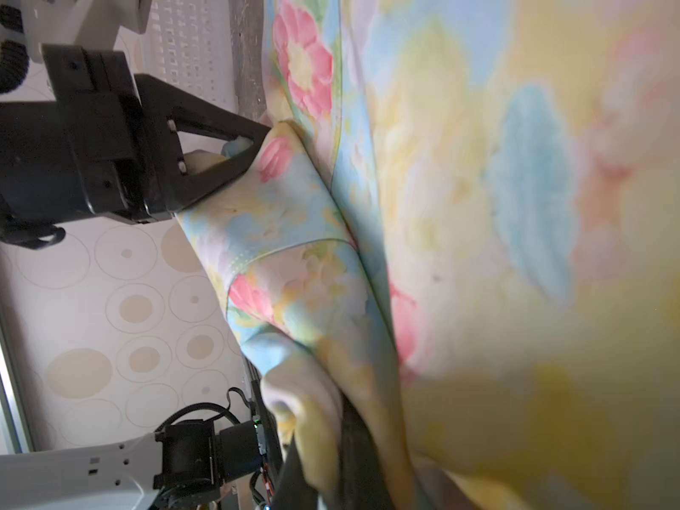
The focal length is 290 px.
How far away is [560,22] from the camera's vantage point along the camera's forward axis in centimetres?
4.2

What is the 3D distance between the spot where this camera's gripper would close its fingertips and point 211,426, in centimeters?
40.5

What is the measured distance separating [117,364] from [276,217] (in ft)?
2.233

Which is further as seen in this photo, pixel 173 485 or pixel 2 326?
pixel 2 326

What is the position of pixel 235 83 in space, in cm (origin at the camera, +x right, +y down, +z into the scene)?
(-14.4, -21.8, 38.5)

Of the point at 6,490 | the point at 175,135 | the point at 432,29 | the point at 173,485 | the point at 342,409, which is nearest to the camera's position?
the point at 432,29

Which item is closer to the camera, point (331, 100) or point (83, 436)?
point (331, 100)

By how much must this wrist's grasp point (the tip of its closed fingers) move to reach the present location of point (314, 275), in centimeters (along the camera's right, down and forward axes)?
(-0.7, -4.3, 1.8)

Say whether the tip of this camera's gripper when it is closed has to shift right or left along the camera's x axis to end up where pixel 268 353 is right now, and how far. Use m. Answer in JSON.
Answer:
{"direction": "left", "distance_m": 0.024}

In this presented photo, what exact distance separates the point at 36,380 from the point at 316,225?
0.751m

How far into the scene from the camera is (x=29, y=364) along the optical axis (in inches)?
20.66

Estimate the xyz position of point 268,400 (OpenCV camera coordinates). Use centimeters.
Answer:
(-2.3, 4.2, 8.9)

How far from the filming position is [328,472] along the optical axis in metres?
0.068

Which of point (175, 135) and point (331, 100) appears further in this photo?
point (175, 135)

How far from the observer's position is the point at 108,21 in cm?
15.8

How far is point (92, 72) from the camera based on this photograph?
11.7 centimetres

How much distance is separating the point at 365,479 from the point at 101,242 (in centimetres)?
67.5

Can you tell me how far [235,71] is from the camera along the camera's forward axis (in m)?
0.365

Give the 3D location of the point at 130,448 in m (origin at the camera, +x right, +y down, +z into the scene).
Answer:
(-0.252, 0.217, 0.334)

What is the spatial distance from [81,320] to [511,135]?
752 millimetres

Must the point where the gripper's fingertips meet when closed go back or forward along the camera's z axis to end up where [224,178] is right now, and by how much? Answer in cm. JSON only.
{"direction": "forward", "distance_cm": 6.2}

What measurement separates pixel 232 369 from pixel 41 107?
2.250 feet

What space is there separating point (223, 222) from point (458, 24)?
0.409ft

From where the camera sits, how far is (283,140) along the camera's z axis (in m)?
0.159

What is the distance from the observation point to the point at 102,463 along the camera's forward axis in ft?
1.016

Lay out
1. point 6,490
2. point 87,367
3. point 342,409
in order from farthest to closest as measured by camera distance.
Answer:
1. point 87,367
2. point 6,490
3. point 342,409

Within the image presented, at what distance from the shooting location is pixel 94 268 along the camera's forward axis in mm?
544
